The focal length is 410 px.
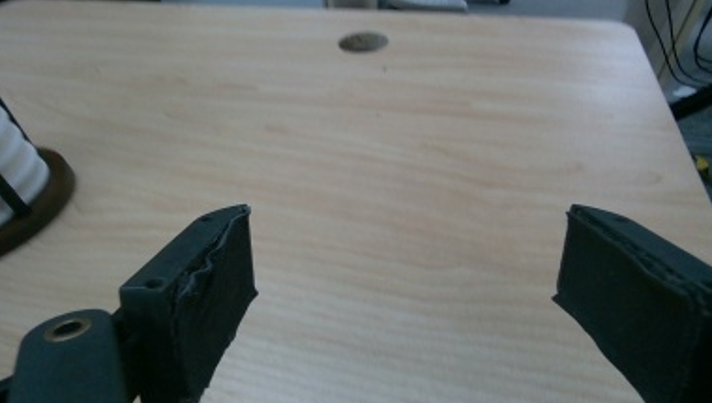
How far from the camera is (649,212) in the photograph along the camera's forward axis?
0.21 metres

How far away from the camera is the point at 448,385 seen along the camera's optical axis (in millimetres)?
155

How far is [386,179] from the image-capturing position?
246 mm

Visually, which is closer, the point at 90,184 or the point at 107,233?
the point at 107,233

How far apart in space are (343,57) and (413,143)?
0.15 meters

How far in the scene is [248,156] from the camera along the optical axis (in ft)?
0.90

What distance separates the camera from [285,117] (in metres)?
0.31

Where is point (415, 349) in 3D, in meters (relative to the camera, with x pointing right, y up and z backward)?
(0.024, -0.061, -0.166)

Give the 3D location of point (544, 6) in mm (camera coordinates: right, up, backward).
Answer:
(641, 664, -1352)

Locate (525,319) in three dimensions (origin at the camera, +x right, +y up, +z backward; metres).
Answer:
(0.073, -0.050, -0.171)

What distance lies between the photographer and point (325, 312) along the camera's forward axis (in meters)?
0.18

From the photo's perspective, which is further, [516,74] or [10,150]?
[516,74]

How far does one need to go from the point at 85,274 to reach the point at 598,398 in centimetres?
24.0

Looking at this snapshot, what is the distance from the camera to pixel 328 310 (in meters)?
0.18

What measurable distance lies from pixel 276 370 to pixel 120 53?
0.40 meters

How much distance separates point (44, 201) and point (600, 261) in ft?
0.94

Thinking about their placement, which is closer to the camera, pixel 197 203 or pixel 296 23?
pixel 197 203

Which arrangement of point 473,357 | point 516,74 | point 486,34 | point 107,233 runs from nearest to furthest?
1. point 473,357
2. point 107,233
3. point 516,74
4. point 486,34

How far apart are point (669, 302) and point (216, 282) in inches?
3.07

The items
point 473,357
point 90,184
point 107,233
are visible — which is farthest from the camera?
point 90,184

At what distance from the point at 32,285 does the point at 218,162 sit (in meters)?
0.12

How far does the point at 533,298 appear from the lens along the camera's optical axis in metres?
0.18

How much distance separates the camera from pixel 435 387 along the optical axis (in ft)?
0.51
